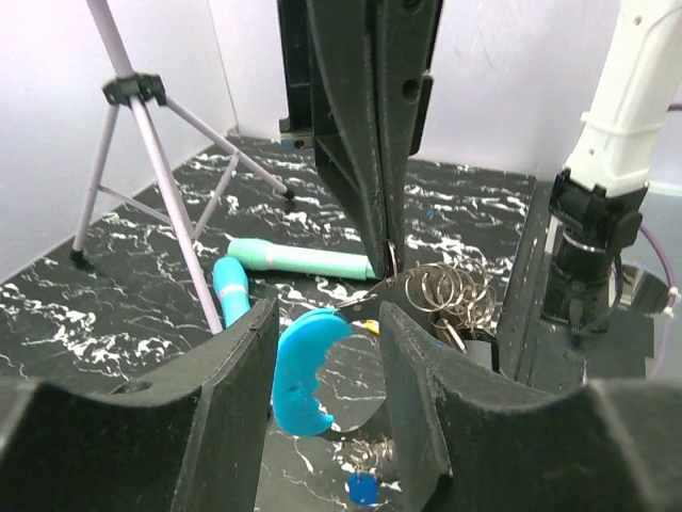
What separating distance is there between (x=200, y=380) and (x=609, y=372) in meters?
0.486

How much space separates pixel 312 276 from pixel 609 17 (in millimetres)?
565

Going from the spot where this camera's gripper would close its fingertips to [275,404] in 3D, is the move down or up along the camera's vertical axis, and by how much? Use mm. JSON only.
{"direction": "down", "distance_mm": 62}

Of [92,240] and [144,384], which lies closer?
[144,384]

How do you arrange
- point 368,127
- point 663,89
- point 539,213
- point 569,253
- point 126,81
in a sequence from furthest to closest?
point 539,213
point 569,253
point 126,81
point 663,89
point 368,127

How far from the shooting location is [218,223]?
2.357ft

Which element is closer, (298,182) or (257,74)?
(298,182)

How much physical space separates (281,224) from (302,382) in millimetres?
494

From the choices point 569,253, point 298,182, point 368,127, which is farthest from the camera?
point 298,182

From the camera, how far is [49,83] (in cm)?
64.5

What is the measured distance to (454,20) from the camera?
0.683m

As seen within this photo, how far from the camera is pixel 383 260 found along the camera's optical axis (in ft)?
0.632

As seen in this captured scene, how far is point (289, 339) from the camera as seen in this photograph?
0.209 meters

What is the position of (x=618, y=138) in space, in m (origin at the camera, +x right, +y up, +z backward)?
(0.274, 0.116, -0.396)

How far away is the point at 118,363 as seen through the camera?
0.503m

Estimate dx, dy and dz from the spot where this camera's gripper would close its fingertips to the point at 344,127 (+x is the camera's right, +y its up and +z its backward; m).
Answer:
(0.007, 0.074, -0.028)

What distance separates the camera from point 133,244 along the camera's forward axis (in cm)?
69.2

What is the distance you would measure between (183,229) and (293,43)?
34.4 cm

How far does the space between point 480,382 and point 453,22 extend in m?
0.756

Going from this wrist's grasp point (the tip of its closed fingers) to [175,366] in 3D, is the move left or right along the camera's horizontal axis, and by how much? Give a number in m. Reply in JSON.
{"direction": "left", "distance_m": 0.031}

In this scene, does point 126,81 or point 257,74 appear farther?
point 257,74

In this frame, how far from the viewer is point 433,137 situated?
0.822 metres

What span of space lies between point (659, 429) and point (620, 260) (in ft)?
1.991

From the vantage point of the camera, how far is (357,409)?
0.429 meters

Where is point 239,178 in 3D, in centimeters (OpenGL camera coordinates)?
(-18.9, 16.2, -83.9)

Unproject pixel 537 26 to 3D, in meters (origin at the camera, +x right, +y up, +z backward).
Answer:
(0.315, 0.359, -0.635)

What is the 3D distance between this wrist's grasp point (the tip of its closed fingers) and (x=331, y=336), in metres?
0.065
